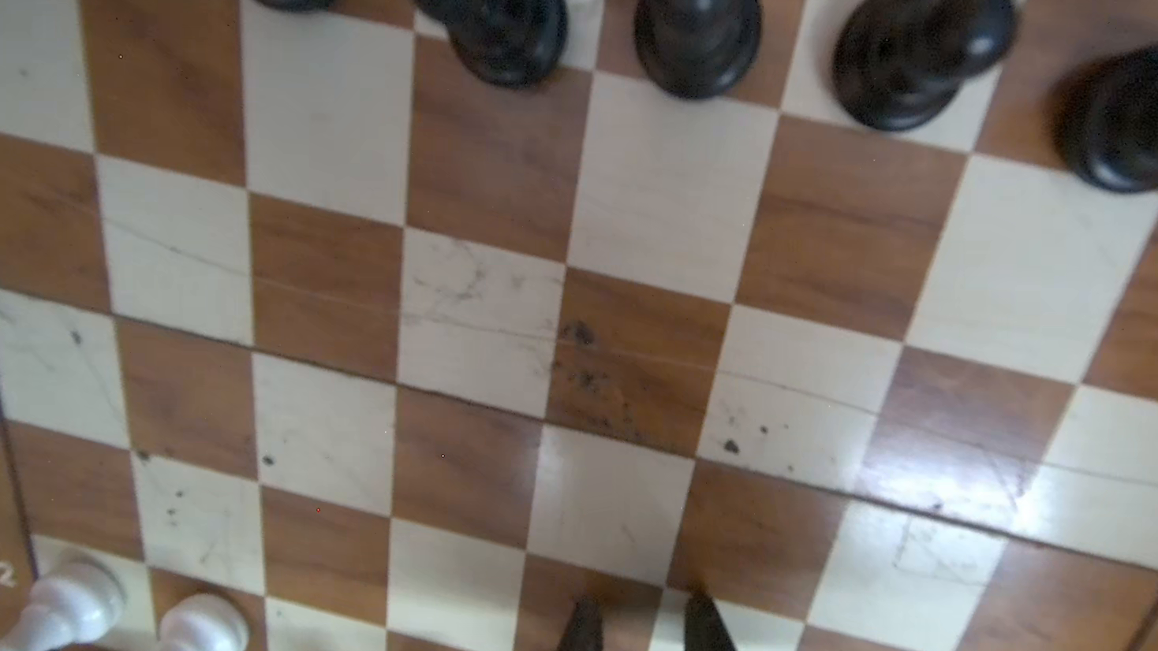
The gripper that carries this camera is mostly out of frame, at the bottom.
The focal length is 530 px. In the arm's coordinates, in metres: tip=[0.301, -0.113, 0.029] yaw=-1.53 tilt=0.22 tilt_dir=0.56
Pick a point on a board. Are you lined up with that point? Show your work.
Board: at (375, 345)
Going straight down, the gripper lands at: (642, 617)
Offset right in the picture: about -0.044 m
Offset up in the picture: about 0.048 m
Picture right, in the arm's axes = (cos(yaw), sin(yaw)) = (cos(-1.53), sin(-1.53)) = (0.041, -0.999)
Picture up, in the arm's axes = (-sin(yaw), cos(yaw)) = (0.999, 0.041)
Move = offset right * picture right + offset up * picture up = -0.044 * (0.041, -0.999) + 0.048 * (0.999, 0.041) = (0.046, 0.046) m
Target = tip + move = (0.301, -0.113) + (0.046, 0.046) = (0.347, -0.067) m
Distance to move = sqrt(0.046^2 + 0.046^2) = 0.065 m
Lined up (within 0.02 m)? 0.065 >= 0.02, so no
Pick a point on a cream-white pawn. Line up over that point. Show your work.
Cream-white pawn: at (76, 601)
Going straight down, the gripper lands at: (642, 617)
Offset right in the picture: about -0.111 m
Offset up in the picture: about -0.002 m
Picture right, in the arm's axes = (cos(yaw), sin(yaw)) = (cos(-1.53), sin(-1.53)) = (0.041, -0.999)
Picture up, in the arm's axes = (-sin(yaw), cos(yaw)) = (0.999, 0.041)
Move = offset right * picture right + offset up * picture up = -0.111 * (0.041, -0.999) + (-0.002) * (0.999, 0.041) = (-0.007, 0.111) m
Target = tip + move = (0.301, -0.113) + (-0.007, 0.111) = (0.294, -0.002) m
Distance to move = sqrt((-0.007)^2 + 0.111^2) = 0.111 m
Lined up to begin with (within 0.02 m)? 0.111 >= 0.02, so no
